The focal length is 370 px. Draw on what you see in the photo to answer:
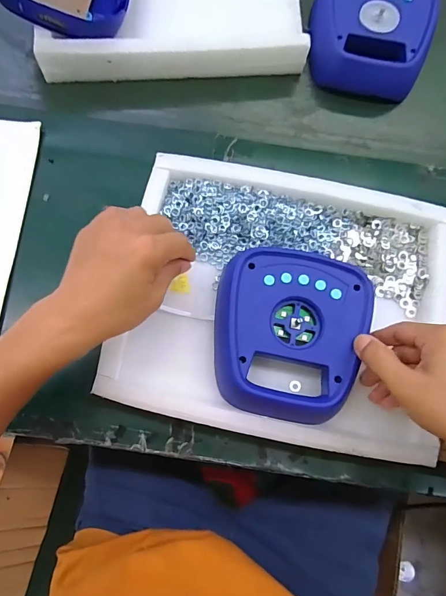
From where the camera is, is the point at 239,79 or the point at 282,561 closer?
the point at 282,561

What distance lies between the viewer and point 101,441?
1.251 feet

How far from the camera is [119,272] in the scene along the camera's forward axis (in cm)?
30.6

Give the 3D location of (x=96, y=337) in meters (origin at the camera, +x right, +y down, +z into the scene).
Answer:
(-0.108, 0.035, 0.303)

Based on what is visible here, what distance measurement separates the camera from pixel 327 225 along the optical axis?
1.499ft

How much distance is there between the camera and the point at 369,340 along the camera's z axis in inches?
14.31

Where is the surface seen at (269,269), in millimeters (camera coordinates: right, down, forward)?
(47, -28, 399)

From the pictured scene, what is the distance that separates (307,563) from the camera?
506 mm

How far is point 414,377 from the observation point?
32.1 cm

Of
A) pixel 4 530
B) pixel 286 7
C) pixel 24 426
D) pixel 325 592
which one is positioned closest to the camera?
pixel 24 426

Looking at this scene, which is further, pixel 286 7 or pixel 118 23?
pixel 286 7

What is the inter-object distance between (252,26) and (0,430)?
2.016ft

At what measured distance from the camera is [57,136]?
489mm

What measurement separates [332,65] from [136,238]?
1.334ft

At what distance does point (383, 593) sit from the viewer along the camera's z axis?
1.927ft

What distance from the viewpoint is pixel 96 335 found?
0.303 meters

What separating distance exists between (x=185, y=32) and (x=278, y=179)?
0.268m

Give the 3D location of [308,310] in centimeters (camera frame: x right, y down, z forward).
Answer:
(8.8, 1.5, 40.2)

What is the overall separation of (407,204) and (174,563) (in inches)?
19.07

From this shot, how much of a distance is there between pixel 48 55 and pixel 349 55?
0.385 meters

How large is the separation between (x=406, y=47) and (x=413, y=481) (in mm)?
536

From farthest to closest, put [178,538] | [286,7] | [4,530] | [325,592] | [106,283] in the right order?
[4,530]
[286,7]
[325,592]
[178,538]
[106,283]
